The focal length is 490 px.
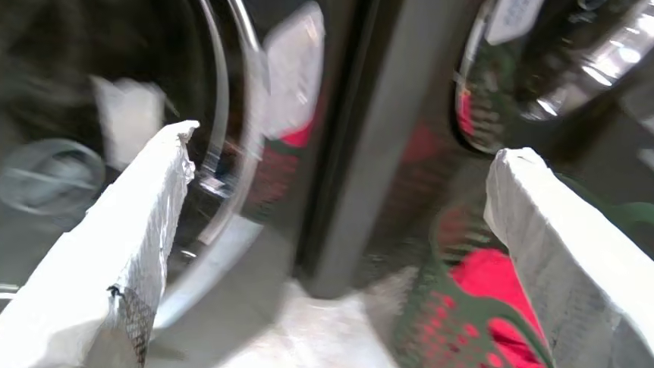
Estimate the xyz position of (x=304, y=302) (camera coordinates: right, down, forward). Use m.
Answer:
(-0.039, 0.197, 0.823)

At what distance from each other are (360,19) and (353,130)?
0.132m

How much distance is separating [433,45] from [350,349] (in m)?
0.535

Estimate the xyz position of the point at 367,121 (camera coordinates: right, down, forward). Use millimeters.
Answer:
(41, -64, 515)

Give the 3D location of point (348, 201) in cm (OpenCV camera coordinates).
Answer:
(2.5, 2.2, 62.3)

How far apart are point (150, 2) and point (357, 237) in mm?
480

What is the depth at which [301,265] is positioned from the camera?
730 millimetres

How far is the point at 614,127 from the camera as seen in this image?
0.848m

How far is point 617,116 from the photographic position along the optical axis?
32.98 inches

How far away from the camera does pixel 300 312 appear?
2.760 feet

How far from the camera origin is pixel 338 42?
1.426ft

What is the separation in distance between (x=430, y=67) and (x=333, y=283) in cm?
41.9

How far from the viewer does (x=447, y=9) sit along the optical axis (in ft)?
1.436

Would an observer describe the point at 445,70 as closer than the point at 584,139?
Yes

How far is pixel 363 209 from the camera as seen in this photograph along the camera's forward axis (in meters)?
0.660

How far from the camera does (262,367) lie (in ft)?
2.544

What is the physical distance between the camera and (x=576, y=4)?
586 mm

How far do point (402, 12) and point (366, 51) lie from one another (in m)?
0.049

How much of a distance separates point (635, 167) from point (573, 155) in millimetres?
105
